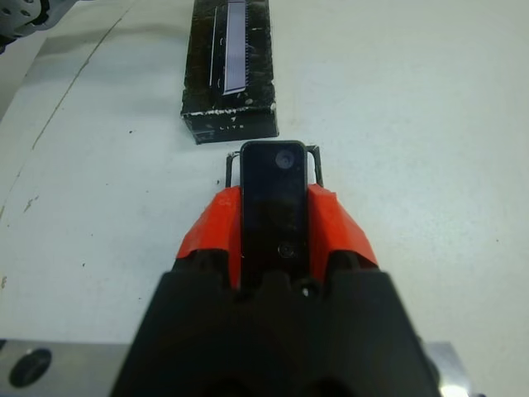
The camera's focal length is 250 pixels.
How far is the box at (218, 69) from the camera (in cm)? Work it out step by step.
Actual size ≈ 5.2 cm
Edges: (186, 72), (271, 66)
Size in the image = √((271 - 186)² + (72 - 66)²) = 85 px
Distance from the camera = focal length · actual size / size in the image = 250 · 5.2 / 85 = 15.3 cm
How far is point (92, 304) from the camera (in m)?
0.129
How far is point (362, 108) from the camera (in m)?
0.166
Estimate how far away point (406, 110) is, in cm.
16.3
